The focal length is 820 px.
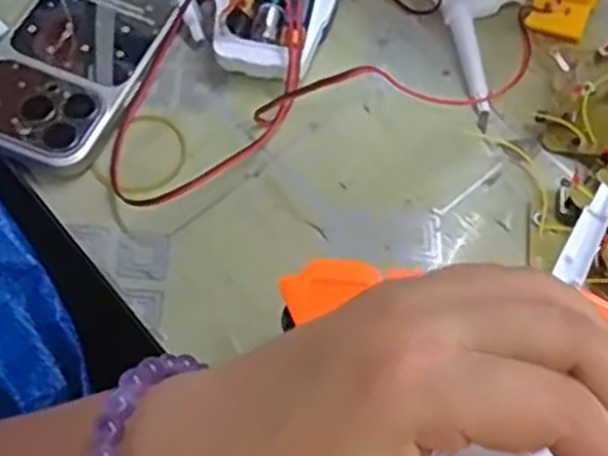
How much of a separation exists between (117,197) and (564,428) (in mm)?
279

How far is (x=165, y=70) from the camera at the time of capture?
45.7cm

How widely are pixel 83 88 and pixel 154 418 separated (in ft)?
0.788

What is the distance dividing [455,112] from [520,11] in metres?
0.070

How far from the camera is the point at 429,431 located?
18.9 centimetres

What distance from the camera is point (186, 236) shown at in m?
0.404

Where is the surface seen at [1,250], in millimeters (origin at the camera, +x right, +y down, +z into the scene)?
(-146, 11, 414)

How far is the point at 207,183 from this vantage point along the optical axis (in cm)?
41.0

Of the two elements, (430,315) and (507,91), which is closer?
(430,315)

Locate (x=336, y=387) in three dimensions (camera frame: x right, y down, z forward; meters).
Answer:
(0.008, 0.039, 0.198)

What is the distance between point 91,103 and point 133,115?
0.023 metres

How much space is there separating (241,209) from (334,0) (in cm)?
12.5

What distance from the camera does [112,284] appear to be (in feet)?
1.302

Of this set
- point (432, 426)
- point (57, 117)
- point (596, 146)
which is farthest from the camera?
point (57, 117)

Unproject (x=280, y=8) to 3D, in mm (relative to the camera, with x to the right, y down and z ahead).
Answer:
(-12, -115, 433)

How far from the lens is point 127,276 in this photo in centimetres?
39.8

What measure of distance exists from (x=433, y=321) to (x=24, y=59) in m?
0.314

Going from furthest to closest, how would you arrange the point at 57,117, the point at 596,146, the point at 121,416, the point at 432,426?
the point at 57,117
the point at 596,146
the point at 121,416
the point at 432,426

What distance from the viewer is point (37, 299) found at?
413 mm

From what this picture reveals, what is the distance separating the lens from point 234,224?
40.2cm

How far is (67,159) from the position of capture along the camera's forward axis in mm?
418

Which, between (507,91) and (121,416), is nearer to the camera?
(121,416)

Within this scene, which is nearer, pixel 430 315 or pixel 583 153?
pixel 430 315
